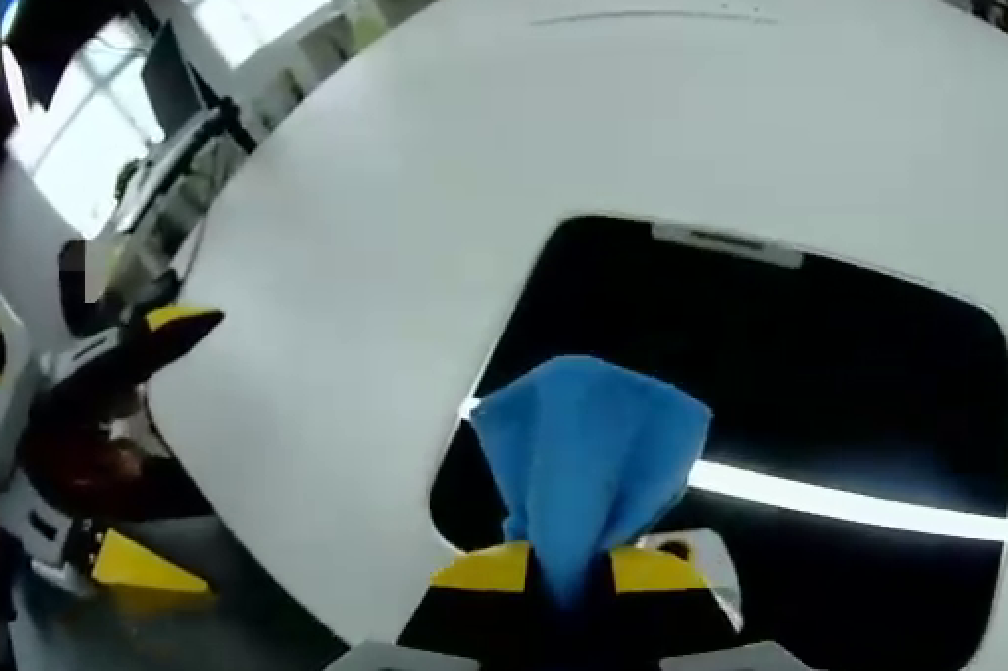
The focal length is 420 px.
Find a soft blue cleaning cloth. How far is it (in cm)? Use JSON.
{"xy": [593, 444], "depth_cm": 10.8}
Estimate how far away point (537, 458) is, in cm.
10.8
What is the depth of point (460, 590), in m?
0.08
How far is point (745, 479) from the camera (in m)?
0.12
